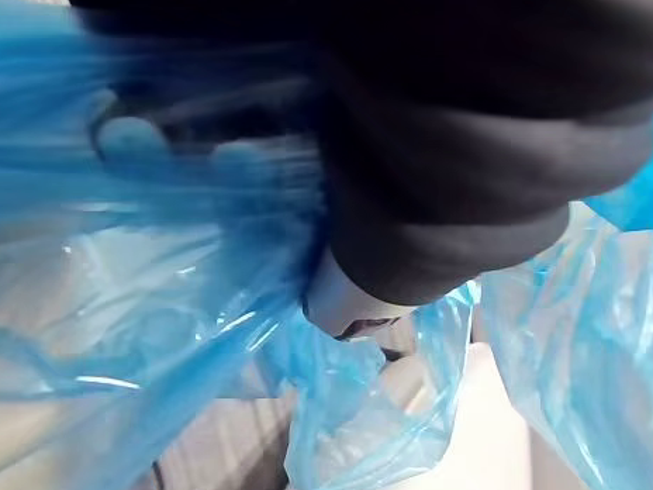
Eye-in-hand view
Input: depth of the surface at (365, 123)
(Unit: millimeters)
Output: The surface at (365, 123) sits about 62 mm away.
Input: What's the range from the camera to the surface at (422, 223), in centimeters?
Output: 6.7 cm, roughly.
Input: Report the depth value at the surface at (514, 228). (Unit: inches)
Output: It's 2.6 in away.
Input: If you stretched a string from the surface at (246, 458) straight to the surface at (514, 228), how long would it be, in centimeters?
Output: Around 82.4 cm, point to point.
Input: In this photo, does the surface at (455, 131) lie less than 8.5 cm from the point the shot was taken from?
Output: yes
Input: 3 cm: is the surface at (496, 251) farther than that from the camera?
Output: yes
